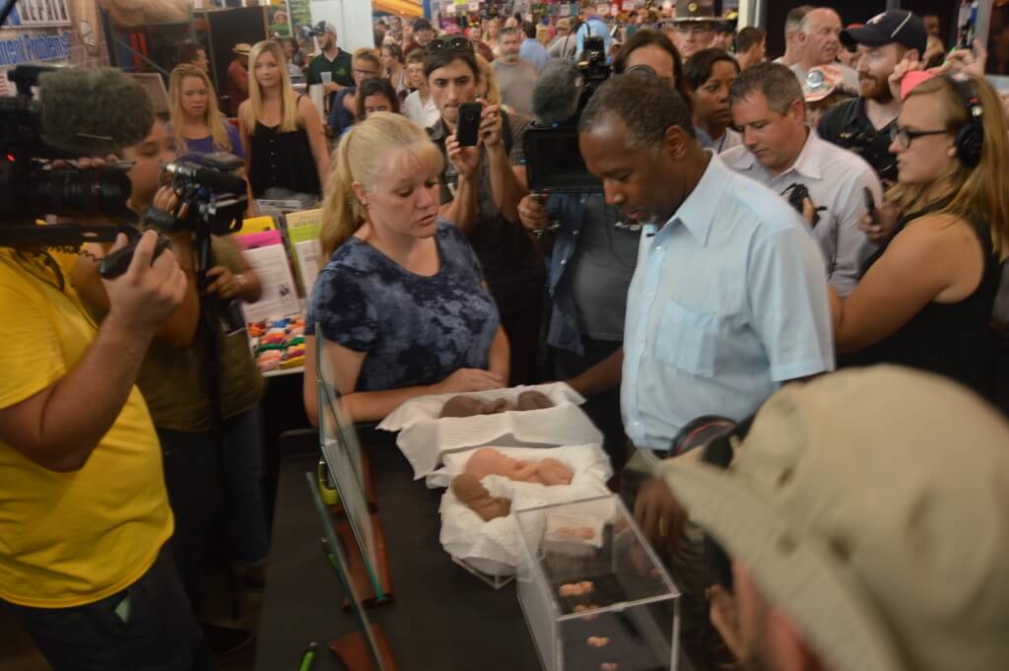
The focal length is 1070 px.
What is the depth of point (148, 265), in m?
1.555
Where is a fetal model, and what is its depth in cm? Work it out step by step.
Position in the image: (494, 406)
Opposite edges: (442, 409), (551, 401)
Span in the image = sqrt((551 - 442)**2 + (409 - 401)**2) = 109 px
Actual span ~ 18.9 cm
Distance = focal length * actual span / span in the image = 1070 * 18.9 / 109 = 185.5 cm
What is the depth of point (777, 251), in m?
1.695
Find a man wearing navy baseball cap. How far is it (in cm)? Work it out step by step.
Position in the image: (874, 88)
Opposite edges: (857, 153), (896, 9)
Span in the image = sqrt((896 - 857)**2 + (153 - 9)**2) = 149 px
Actual span ~ 43.3 cm
Distance = focal length * actual span / span in the image = 1070 * 43.3 / 149 = 310.9 cm
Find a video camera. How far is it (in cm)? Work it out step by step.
Position in the image: (563, 122)
Opposite edges: (549, 193), (585, 37)
Span in the image = sqrt((585 - 549)**2 + (193 - 37)**2) = 160 px
Actual span ~ 36.9 cm
Distance = focal length * actual span / span in the image = 1070 * 36.9 / 160 = 246.8 cm
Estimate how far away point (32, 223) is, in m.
1.552
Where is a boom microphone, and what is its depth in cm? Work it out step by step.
Position in the image: (94, 111)
Opposite edges: (42, 105), (154, 117)
Span in the image = sqrt((154 - 42)**2 + (117 - 105)**2) = 113 px
Actual span ~ 16.7 cm
Distance = focal length * actual span / span in the image = 1070 * 16.7 / 113 = 158.1 cm
